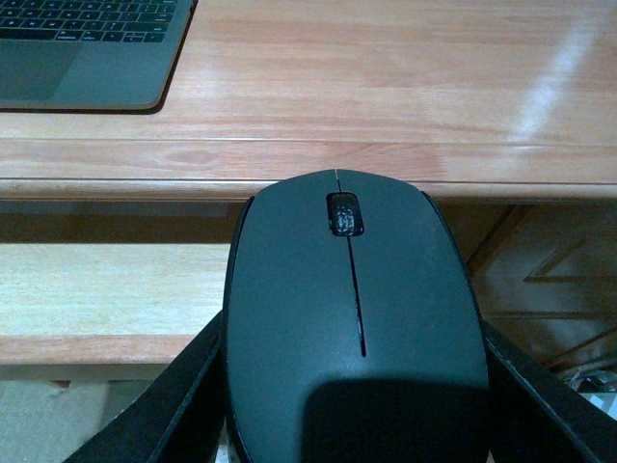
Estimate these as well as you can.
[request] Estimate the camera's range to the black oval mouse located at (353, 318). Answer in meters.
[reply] 0.078
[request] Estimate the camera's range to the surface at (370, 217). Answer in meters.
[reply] 0.093
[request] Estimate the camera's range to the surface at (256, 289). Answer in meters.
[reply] 0.083
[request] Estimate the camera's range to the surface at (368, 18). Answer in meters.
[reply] 0.347
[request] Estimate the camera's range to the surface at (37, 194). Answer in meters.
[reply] 0.216
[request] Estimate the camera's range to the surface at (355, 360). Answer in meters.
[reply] 0.073
